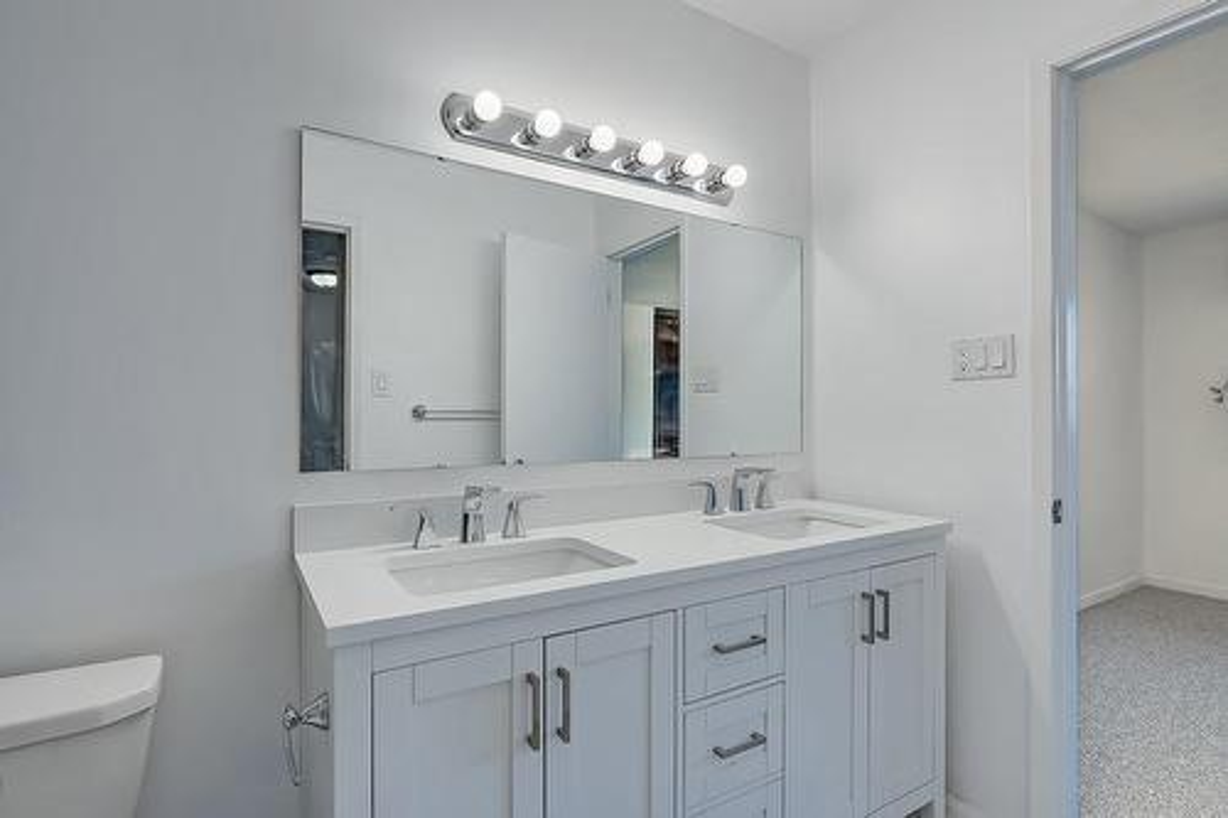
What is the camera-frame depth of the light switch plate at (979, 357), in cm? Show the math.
Edge pixels: (951, 357), (1015, 357)
Physical size across the line of sight ≈ 16.7 cm
Apparent size = 1015 − 951 = 64 px
Focal length ≈ 630 px
Depth = focal length × physical size / apparent size = 630 × 16.7 / 64 = 164.4 cm
